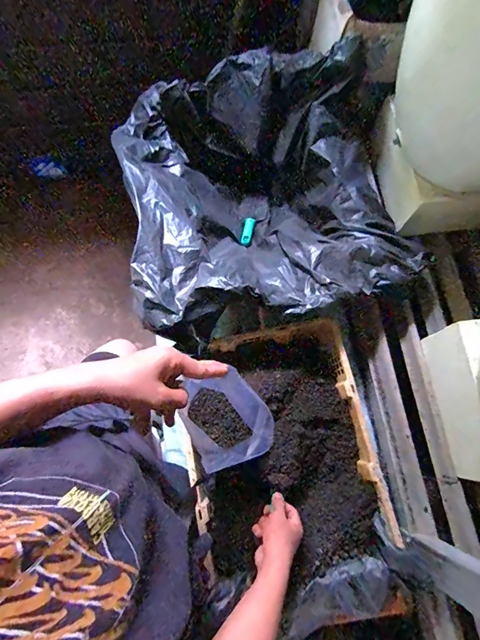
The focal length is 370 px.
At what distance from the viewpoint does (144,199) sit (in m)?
0.728

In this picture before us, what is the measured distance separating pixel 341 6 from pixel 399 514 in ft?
3.632

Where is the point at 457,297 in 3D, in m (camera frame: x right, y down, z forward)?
(0.511, -0.052, 0.867)

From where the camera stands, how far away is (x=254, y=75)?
34.81 inches

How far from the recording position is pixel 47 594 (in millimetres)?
226

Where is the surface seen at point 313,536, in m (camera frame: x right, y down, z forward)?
(0.138, 0.407, 0.691)

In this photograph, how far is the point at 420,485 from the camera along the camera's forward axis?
2.616 ft

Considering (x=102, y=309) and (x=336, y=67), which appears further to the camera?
(x=102, y=309)

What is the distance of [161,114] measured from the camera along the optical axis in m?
0.899

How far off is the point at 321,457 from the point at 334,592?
0.225 m

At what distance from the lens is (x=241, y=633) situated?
0.433 m

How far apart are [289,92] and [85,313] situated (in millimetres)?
1097

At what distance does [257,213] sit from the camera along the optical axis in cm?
101.9

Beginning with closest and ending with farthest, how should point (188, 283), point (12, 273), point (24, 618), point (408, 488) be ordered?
1. point (24, 618)
2. point (188, 283)
3. point (408, 488)
4. point (12, 273)

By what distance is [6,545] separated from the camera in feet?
0.723

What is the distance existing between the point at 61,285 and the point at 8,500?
1.371m

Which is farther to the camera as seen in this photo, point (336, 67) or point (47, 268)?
point (47, 268)

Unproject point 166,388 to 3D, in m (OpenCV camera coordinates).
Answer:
(-0.085, 0.079, 0.427)

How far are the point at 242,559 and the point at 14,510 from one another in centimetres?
50.3

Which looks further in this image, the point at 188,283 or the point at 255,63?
the point at 255,63

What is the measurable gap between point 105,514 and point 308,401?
0.526 meters

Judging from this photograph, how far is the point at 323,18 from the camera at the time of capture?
85.7 cm

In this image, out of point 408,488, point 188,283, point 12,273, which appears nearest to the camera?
point 188,283
